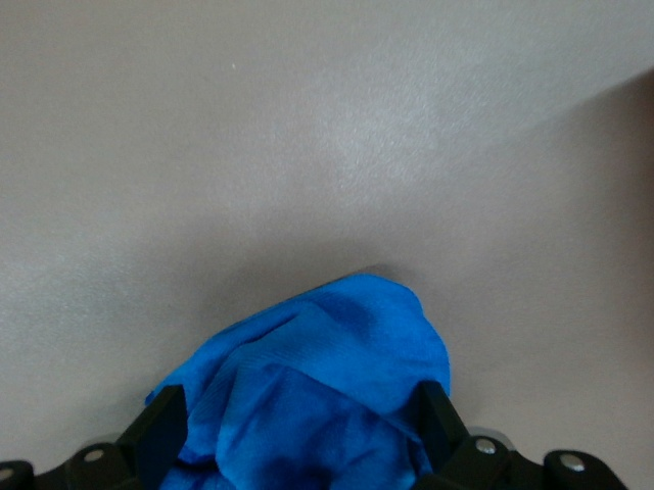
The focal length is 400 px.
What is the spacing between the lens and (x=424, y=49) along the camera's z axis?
159 millimetres

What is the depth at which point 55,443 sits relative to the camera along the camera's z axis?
0.174 meters

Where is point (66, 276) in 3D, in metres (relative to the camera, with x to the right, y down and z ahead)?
(-0.112, 0.013, 0.167)

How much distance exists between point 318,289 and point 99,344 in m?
0.100

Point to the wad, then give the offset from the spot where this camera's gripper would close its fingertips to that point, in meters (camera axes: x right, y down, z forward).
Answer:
(318, 392), offset (0.007, -0.006, -0.019)

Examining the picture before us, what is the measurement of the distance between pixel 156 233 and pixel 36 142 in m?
0.061

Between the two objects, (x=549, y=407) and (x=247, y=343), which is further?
(x=549, y=407)

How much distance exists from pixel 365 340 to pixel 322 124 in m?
0.088

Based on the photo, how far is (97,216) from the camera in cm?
16.4

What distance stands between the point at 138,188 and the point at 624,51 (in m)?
0.207

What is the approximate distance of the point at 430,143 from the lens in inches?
6.42

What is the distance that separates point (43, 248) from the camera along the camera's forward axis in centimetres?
16.5

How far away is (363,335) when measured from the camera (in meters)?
0.143

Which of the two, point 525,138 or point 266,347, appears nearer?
point 266,347

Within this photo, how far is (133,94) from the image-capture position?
15.9cm

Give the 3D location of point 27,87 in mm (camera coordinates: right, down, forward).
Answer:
(-122, -64, 158)

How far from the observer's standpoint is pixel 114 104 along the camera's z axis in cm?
15.9
